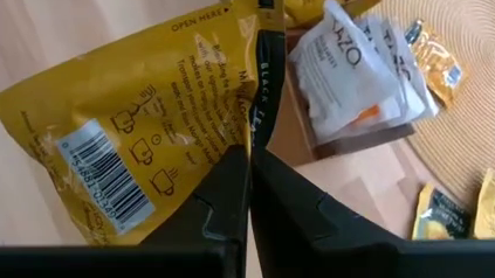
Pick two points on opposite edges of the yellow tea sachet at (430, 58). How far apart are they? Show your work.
Real span ≈ 7.1 cm
Opposite edges: (408, 30), (457, 91)
Span in pixels = √((457 − 408)² + (91 − 30)²) = 78 px
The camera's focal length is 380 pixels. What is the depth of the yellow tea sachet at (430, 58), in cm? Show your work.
Distance from the camera = focal length × real span / span in pixels = 380 × 7.1 / 78 = 34.6 cm
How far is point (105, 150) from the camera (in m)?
0.110
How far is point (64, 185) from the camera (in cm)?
11.3
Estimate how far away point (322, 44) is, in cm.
22.4
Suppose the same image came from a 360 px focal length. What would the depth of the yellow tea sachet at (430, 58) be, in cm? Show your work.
Distance from the camera = focal length × real span / span in pixels = 360 × 7.1 / 78 = 32.8 cm
